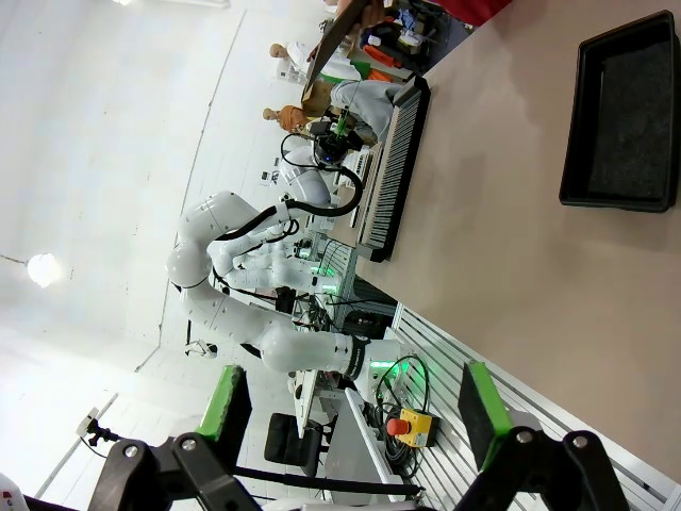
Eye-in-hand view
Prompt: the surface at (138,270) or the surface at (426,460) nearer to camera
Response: The surface at (426,460).

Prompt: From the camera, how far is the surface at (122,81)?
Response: 14.6 feet.

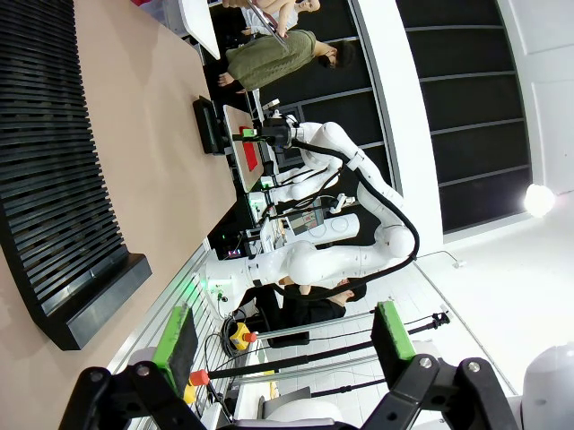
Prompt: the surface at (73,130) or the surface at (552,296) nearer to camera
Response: The surface at (73,130).

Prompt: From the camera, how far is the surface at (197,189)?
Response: 2.6 feet.

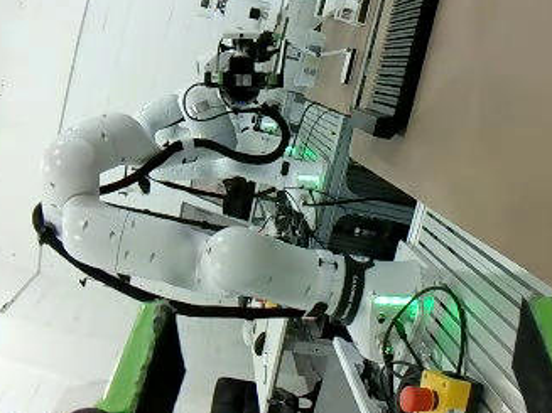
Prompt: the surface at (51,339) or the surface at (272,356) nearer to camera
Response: The surface at (272,356).

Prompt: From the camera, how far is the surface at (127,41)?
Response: 16.9 feet.

